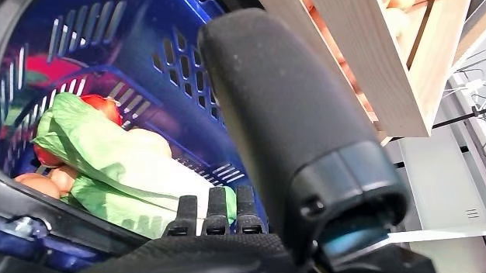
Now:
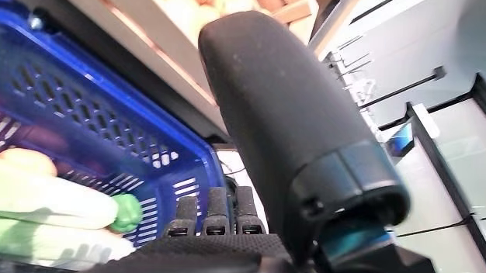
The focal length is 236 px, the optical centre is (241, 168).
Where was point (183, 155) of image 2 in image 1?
hidden
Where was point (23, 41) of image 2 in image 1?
[177, 7]
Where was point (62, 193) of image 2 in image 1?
[180, 178]
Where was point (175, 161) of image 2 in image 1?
hidden
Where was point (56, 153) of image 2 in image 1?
[171, 136]
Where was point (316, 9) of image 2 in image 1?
out of view
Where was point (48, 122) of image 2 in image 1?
[174, 104]
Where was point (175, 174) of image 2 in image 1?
hidden
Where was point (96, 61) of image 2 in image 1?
hidden
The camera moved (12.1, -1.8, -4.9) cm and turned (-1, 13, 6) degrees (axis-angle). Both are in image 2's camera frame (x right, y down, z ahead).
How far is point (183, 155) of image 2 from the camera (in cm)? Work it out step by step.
Match in image 1: hidden, so can't triangulate
Depth ≈ 50.4 cm
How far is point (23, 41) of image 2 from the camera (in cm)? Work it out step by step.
Match in image 1: (177, 7)
Lens distortion: small
With the camera's turn undone = (177, 7) rotated by (1, -13, -6) degrees = (94, -5)
Parallax in x = 94 − 23 = 71 px
Pixels from centre = 94 − 241 = -147 px
Depth = (focal length × move right − pixels from centre × move ahead) ÷ parallax = (236 × 12.1 − (-147) × (-4.9)) ÷ 71 = (2855.6 − 720.3) ÷ 71 = 2135.3 ÷ 71 = 30.1 cm
